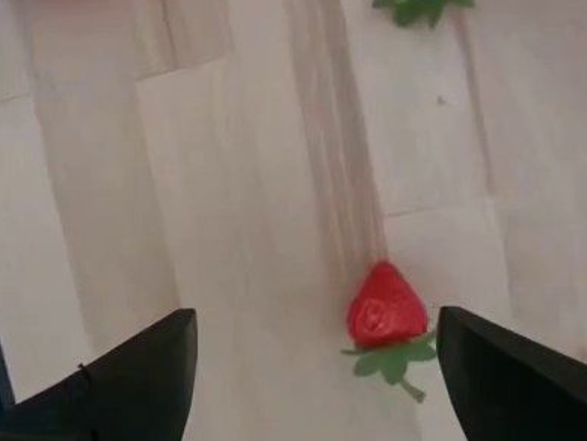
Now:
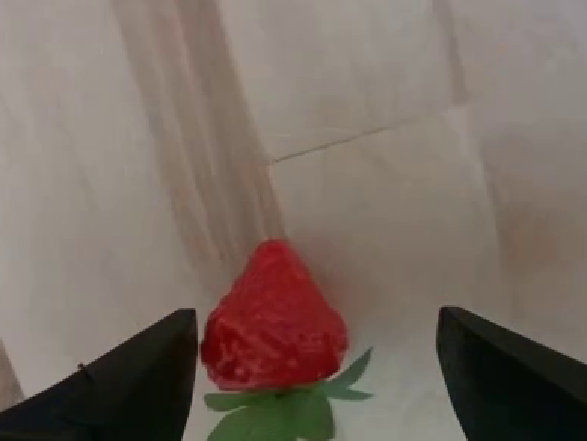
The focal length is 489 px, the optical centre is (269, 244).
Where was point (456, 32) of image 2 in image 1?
[490, 160]
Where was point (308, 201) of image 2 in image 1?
[404, 240]
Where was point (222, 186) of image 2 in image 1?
[354, 227]
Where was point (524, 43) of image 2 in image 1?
[523, 169]
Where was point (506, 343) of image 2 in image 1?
on the gripper
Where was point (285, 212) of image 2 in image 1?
[390, 245]
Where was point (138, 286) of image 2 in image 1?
[291, 284]
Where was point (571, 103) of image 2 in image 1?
[544, 200]
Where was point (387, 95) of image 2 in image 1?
[452, 187]
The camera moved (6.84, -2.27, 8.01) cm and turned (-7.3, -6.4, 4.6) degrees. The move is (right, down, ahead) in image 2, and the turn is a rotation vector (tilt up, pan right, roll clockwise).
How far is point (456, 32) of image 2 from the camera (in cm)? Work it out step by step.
Same point in image 1: (490, 160)
Lens distortion: small
With the camera's turn undone = (490, 160) rotated by (7.3, 6.4, -4.6) degrees = (558, 65)
Shift in x = 558 − 456 = 102 px
Pixels from centre = 558 − 269 = 289 px
Depth = (focal length × move right − pixels from centre × move ahead) / shift = (489 × 6.84 − 289 × 8.01) / 102 = (3344.76 − 2314.89) / 102 = 1029.87 / 102 = 10.1 cm
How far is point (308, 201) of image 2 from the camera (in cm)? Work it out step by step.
Same point in image 1: (404, 240)
Lens distortion: small
With the camera's turn undone = (404, 240) rotated by (7.3, 6.4, -4.6) degrees = (463, 162)
Shift in x = 463 − 308 = 155 px
Pixels from centre = 463 − 269 = 194 px
Depth = (focal length × move right − pixels from centre × move ahead) / shift = (489 × 6.84 − 194 × 8.01) / 155 = (3344.76 − 1553.94) / 155 = 1790.82 / 155 = 11.6 cm
